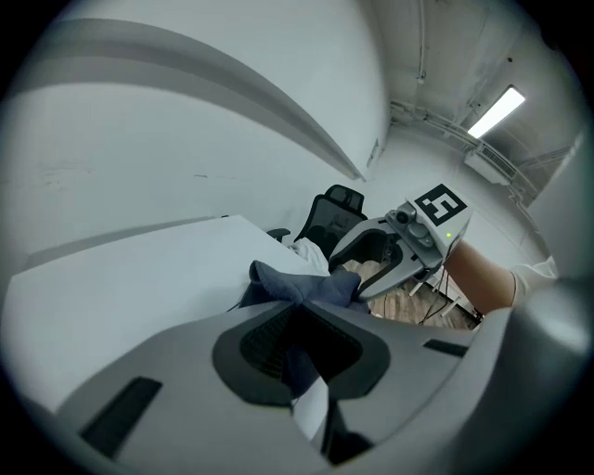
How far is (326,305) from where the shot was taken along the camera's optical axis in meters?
0.093

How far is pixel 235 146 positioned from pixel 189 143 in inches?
8.82

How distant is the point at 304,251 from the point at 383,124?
2.653 meters

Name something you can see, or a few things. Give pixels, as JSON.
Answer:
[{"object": "cloth", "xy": [302, 284]}]

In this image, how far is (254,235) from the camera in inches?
9.86

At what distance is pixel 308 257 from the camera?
3.468ft

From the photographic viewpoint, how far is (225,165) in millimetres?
620

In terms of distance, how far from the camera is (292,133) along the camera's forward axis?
813mm

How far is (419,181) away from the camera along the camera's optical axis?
2.231m

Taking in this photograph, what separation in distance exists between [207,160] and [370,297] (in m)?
0.758

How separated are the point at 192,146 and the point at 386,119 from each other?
302.7cm

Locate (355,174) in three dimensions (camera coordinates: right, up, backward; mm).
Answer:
(1042, 1088, -2259)

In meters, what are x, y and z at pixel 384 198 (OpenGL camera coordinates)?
(1.935, 0.836, -2.713)

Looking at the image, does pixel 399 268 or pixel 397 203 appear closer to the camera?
pixel 399 268

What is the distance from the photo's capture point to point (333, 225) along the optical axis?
114.9 centimetres

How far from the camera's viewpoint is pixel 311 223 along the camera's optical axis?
1.237 meters

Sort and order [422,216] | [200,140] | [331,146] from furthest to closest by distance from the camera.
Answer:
[331,146] > [200,140] > [422,216]

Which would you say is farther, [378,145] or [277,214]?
[378,145]
